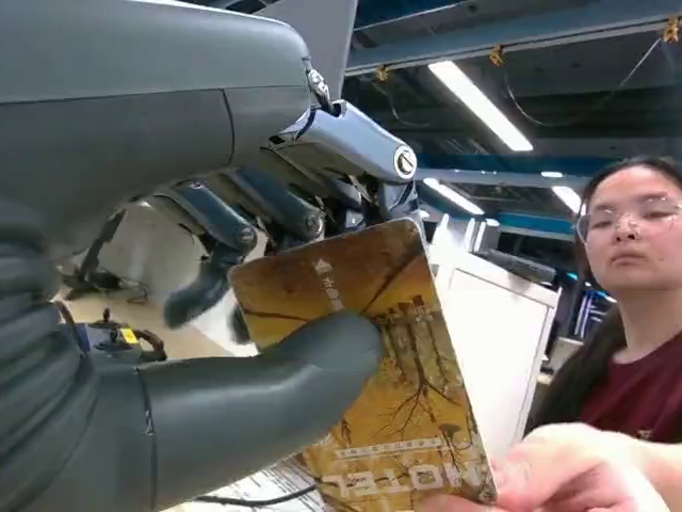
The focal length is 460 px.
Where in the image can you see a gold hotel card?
(388, 352)

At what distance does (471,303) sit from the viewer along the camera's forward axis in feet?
1.314

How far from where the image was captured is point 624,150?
3589 millimetres

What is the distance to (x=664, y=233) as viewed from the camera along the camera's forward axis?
1.891 ft

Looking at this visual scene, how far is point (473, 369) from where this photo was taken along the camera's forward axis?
414 mm
